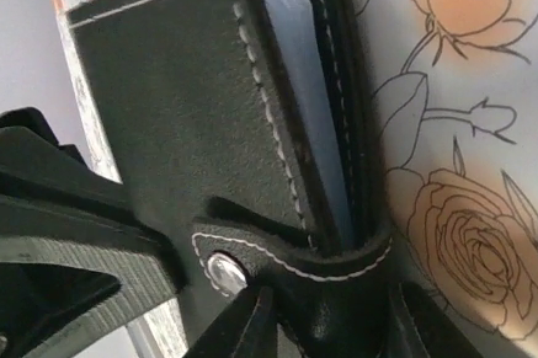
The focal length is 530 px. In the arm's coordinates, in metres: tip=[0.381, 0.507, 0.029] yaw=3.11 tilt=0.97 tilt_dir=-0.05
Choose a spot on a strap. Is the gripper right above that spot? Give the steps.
Strap: at (333, 308)
Spot straight below the gripper: (337, 309)
Offset right in the picture ≈ 0.011 m
Offset up in the picture ≈ 0.011 m
Picture right, in the arm's axes = (cos(yaw), sin(yaw)) = (cos(3.11), sin(3.11)) = (-1.000, 0.032)
Picture up, in the arm's axes = (-sin(yaw), cos(yaw)) = (-0.032, -1.000)
Move = offset right × picture right + offset up × picture up = 0.011 × (-1.000, 0.032) + 0.011 × (-0.032, -1.000) = (-0.011, -0.011) m
Goal = tip + move = (0.381, 0.507) + (-0.011, -0.011) = (0.370, 0.496) m
Distance to move = √((-0.011)² + (-0.011)²) = 0.016 m
Lined up (within 0.02 m)? 0.016 < 0.02, so yes
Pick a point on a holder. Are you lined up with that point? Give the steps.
Holder: at (174, 105)
Spot straight below the gripper: (337, 309)
Offset right in the picture ≈ -0.024 m
Offset up in the picture ≈ 0.035 m
Picture right, in the arm's axes = (cos(yaw), sin(yaw)) = (cos(3.11), sin(3.11)) = (-1.000, 0.032)
Picture up, in the arm's axes = (-sin(yaw), cos(yaw)) = (-0.032, -1.000)
Move = offset right × picture right + offset up × picture up = -0.024 × (-1.000, 0.032) + 0.035 × (-0.032, -1.000) = (0.023, -0.036) m
Goal = tip + move = (0.381, 0.507) + (0.023, -0.036) = (0.404, 0.471) m
Distance to move = √(0.023² + (-0.036)²) = 0.043 m
Lined up (within 0.02 m)? 0.043 ≥ 0.02, so no
